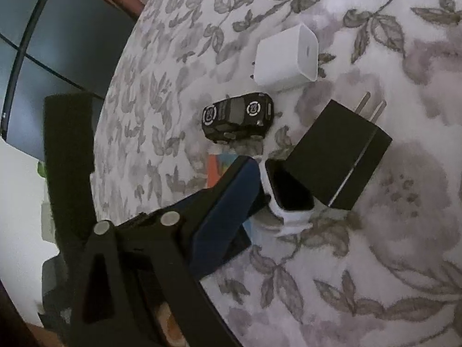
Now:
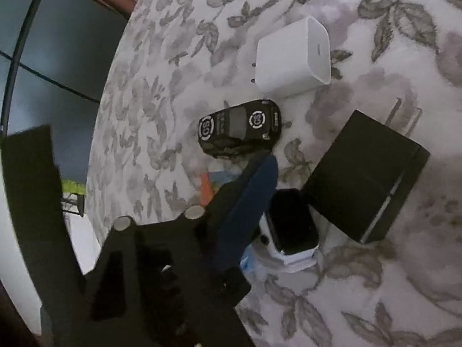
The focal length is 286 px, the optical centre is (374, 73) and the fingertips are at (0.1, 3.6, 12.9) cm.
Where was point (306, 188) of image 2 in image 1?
[287, 166]
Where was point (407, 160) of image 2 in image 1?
[368, 140]
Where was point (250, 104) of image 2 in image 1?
[249, 95]
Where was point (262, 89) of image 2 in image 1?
[259, 84]
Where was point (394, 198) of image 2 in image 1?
[356, 174]
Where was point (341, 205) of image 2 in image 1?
[315, 181]
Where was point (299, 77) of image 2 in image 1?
[290, 75]
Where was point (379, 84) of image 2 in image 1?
[355, 81]
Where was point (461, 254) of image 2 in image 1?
[415, 227]
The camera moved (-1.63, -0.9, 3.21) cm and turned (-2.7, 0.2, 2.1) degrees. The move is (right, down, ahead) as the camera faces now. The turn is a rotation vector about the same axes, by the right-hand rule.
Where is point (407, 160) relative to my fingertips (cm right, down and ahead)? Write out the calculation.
Same point in image 1: (368, 140)
Lens distortion: small
Without the rotation = (368, 140) rotated by (2.7, -0.2, -2.1) degrees = (369, 126)
Disparity in x = 369 − 407 = -38 px
Pixels from centre = 369 − 374 = -5 px
Depth = (focal length × move right − pixels from centre × move ahead) / disparity = (286 × (-1.63) − (-5) × 3.21) / (-38) = (-466.18 − (-16.05)) / (-38) = -450.13 / (-38) = 11.8 cm
Right of the camera = (x − centre x) × depth / focal length = (407 − 374) × 11.8 / 286 = 1.4 cm
Down from the camera = (y − centre y) × depth / focal length = (160 − 73) × 11.8 / 286 = 3.6 cm
From the fingertips = (right, down, depth) − fingertips = (1.4, 3.6, 11.8) − (0.1, 3.6, 12.9) = (1.3, 0.0, -1.1) cm
Would closing now pinch that exact spot? yes
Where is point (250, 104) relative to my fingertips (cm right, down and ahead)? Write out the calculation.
Same point in image 1: (249, 95)
Lens distortion: large, but it mostly cancels out here
Without the rotation = (249, 95) rotated by (2.7, -0.2, -2.1) degrees = (249, 86)
Disparity in y = 86 − 104 = -18 px
Pixels from centre = 86 − 73 = 13 px
Depth = (focal length × move down − pixels from centre × move ahead) / disparity = (286 × (-0.9) − 13 × 3.21) / (-18) = (-257.4 − 41.73) / (-18) = -299.13 / (-18) = 16.6 cm
Right of the camera ≈ -7.7 cm
Down from the camera ≈ 1.9 cm
From the fingertips = (right, down, depth) − fingertips = (-7.7, 1.9, 16.6) − (0.1, 3.6, 12.9) = (-7.8, -1.7, 3.7) cm
Would closing now pinch that exact spot? no
